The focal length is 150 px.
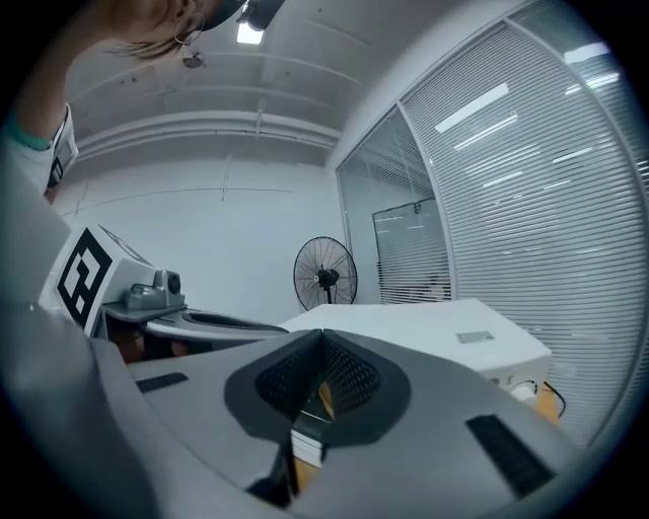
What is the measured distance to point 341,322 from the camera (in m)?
0.29

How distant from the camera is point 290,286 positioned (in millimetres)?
1680

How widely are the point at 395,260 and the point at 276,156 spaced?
6.303ft

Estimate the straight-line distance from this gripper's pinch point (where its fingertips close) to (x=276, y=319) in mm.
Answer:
1701

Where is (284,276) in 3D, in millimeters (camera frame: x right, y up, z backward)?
(-459, -234, -1670)

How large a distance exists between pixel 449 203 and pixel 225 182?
210.6cm

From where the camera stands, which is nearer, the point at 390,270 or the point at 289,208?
the point at 390,270

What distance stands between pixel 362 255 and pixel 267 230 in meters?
1.08

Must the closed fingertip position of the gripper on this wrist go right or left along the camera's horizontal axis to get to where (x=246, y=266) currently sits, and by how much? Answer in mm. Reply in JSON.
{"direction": "left", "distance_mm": 832}

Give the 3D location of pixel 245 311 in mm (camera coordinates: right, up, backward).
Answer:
(-844, -600, -1467)

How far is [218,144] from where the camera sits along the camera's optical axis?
148.4 centimetres

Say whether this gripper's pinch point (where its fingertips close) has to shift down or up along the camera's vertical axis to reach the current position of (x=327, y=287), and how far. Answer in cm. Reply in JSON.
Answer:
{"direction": "down", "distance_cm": 25.8}

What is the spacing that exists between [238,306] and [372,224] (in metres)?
1.58

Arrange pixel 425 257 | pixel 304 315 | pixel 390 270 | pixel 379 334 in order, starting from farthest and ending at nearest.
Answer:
pixel 390 270
pixel 425 257
pixel 304 315
pixel 379 334

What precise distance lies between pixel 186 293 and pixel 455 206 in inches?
91.67

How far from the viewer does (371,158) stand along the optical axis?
49.46 inches

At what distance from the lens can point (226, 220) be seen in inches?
58.66

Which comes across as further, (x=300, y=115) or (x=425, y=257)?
(x=300, y=115)

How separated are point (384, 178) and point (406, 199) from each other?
29.1cm

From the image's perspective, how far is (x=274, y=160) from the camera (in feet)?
5.79

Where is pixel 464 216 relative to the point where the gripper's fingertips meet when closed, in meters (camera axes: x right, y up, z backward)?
(0.745, 0.259, -0.527)

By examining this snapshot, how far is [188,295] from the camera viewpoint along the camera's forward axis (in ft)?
4.09

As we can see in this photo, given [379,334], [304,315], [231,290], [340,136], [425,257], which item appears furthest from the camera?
[340,136]

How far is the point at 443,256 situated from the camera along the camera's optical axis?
2.589 ft

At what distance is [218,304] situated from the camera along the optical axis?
136.5 centimetres

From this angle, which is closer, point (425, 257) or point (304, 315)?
point (304, 315)

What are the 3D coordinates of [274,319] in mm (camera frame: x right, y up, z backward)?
(-564, -712, -1569)
